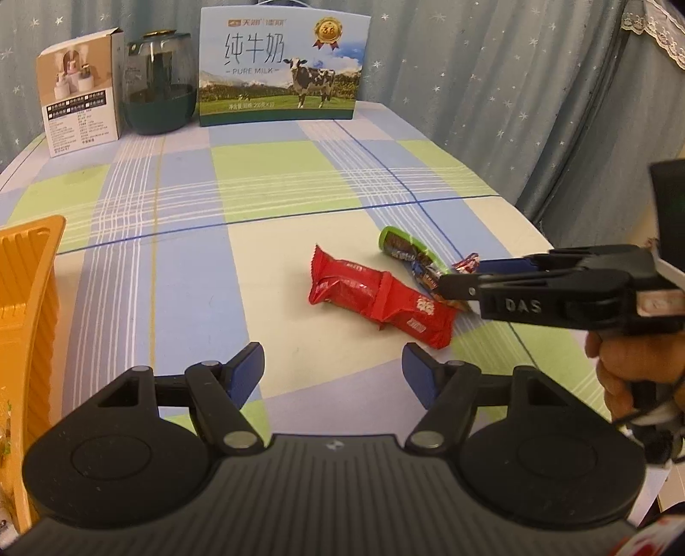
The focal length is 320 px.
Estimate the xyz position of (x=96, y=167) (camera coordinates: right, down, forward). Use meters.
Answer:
(-0.326, -0.141, 0.333)

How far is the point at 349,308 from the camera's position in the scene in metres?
0.235

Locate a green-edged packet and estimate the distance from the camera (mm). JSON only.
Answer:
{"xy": [407, 250], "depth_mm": 265}

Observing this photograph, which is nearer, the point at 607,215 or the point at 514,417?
the point at 514,417

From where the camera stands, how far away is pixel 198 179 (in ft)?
1.104

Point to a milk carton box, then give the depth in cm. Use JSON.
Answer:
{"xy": [281, 69], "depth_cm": 42.9}

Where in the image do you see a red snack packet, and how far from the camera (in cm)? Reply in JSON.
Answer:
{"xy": [377, 302], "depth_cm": 22.7}

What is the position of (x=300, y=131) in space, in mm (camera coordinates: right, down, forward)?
(-54, -219, 467)

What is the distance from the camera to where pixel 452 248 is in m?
0.323

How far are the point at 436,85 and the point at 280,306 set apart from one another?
79.0 cm

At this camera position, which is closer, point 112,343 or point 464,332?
point 112,343

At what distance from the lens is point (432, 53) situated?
2.178 ft

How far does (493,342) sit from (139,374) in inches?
9.98

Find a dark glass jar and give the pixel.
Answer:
[156, 84]

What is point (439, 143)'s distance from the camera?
3.166ft

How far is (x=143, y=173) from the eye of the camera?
1.095 ft

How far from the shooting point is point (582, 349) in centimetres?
24.8

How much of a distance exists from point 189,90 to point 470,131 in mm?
928

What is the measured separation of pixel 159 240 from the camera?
0.860 ft

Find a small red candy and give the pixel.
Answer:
[467, 263]

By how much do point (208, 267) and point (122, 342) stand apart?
9.6cm

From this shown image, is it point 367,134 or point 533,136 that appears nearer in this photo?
point 367,134

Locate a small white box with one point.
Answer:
(79,109)
